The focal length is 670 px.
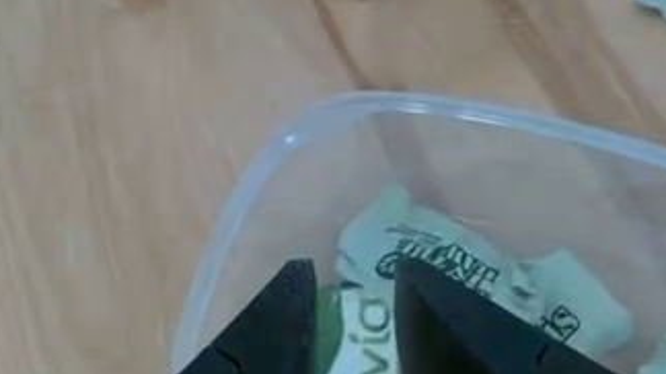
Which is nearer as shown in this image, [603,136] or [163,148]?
[603,136]

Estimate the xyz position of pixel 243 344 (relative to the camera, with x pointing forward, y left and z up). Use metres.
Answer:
(0.075, 0.010, -0.018)

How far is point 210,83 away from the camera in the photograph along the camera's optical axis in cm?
21.7

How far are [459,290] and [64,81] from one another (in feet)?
0.609

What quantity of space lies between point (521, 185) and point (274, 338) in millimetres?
123

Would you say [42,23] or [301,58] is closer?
[301,58]

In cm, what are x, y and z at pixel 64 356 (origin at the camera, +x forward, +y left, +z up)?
(19.9, 8.2, -5.2)

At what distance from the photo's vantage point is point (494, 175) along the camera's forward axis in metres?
0.187

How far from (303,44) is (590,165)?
0.307 feet

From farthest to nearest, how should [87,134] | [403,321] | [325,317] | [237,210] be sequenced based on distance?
1. [87,134]
2. [237,210]
3. [325,317]
4. [403,321]

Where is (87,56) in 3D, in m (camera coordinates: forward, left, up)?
(0.232, 0.088, 0.047)

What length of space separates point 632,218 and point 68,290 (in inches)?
6.45

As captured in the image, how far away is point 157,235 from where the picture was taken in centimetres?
20.4

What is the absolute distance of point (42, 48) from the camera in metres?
0.238

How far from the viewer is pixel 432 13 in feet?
0.678

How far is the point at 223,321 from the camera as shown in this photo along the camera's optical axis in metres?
0.191

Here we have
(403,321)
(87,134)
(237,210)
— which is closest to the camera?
(403,321)

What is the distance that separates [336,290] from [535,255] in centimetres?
5.2

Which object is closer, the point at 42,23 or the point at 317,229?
the point at 317,229

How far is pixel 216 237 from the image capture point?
0.200m

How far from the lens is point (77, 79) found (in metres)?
0.230

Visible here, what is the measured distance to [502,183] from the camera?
0.610 feet

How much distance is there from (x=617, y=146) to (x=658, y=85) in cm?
2.1
